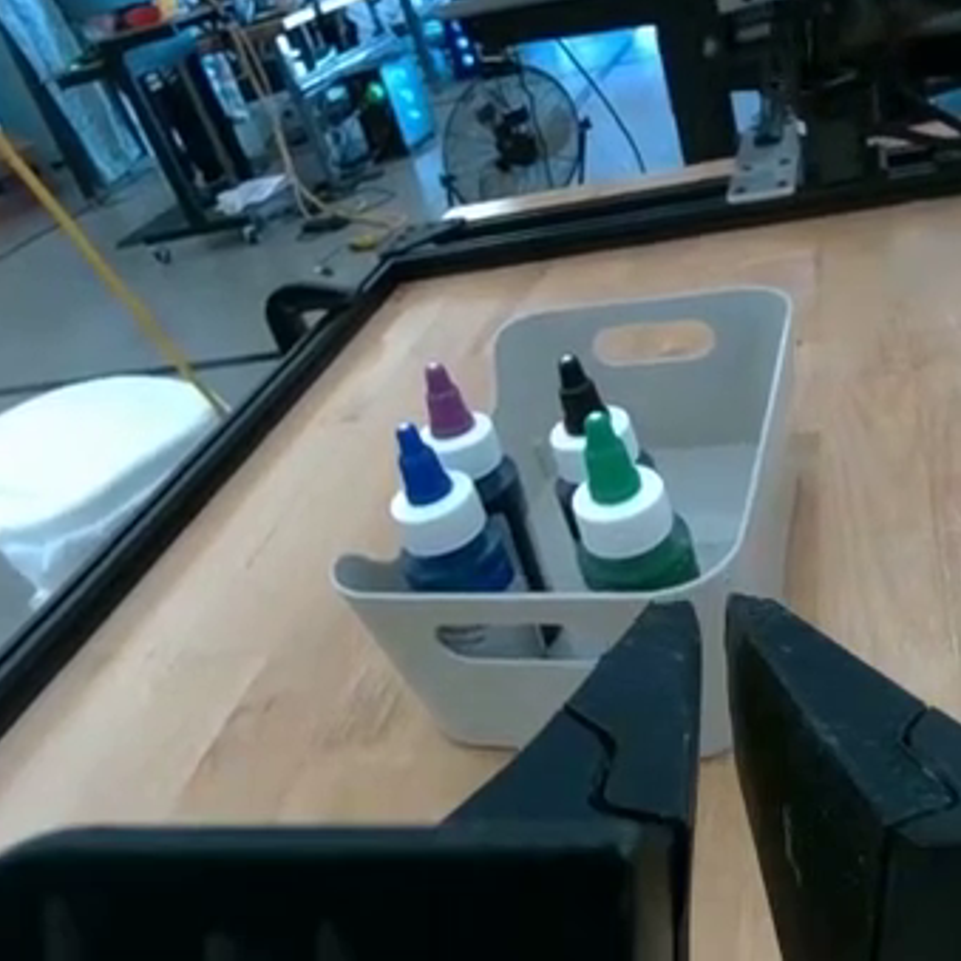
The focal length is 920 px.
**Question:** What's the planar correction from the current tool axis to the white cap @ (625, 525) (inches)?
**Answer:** 0.3 to the left, then 2.0 down

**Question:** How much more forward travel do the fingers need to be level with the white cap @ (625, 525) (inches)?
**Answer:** 5.6

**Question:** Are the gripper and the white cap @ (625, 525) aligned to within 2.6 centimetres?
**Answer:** no

